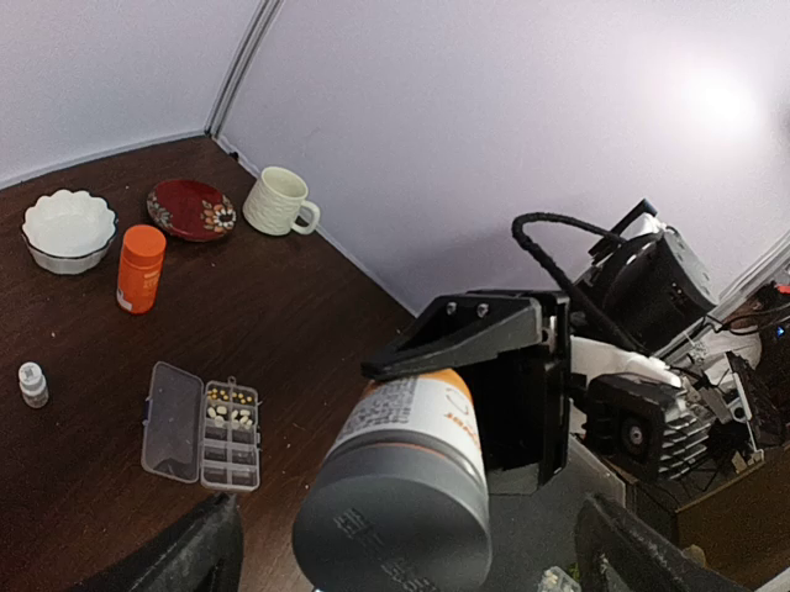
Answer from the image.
Of right or left, which half of the picture lacks the orange bottle at <143, 241>?
Answer: Right
Assuming x increases rightward, does the orange bottle at <143, 241> have a smaller x-coordinate than the image's centre pixel?
Answer: Yes
Would the pill box at <190, 447> be left of centre in a horizontally flipped copy of this image?
Answer: No
